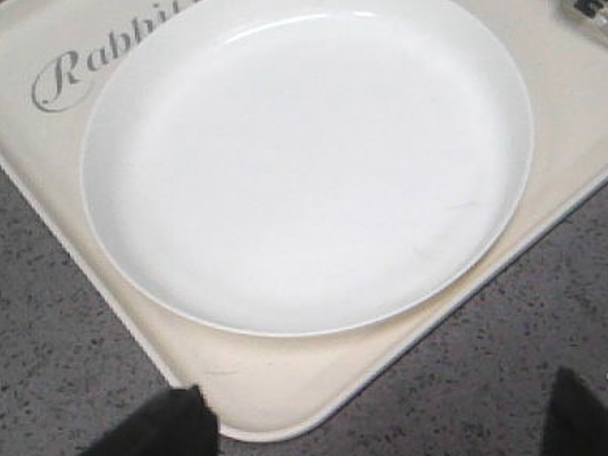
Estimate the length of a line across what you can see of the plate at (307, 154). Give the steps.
Actual size ≈ 18.3 cm
Edge pixels: (83, 154), (531, 154)
Apparent size = 531 − 83 = 448 px
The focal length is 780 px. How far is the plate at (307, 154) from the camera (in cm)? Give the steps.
Distance = focal length × actual size / apparent size = 780 × 18.3 / 448 = 31.9 cm
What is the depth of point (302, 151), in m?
0.335
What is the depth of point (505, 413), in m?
0.276
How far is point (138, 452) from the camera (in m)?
0.092
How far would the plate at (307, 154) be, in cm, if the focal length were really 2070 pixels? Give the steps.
Distance = focal length × actual size / apparent size = 2070 × 18.3 / 448 = 84.6 cm
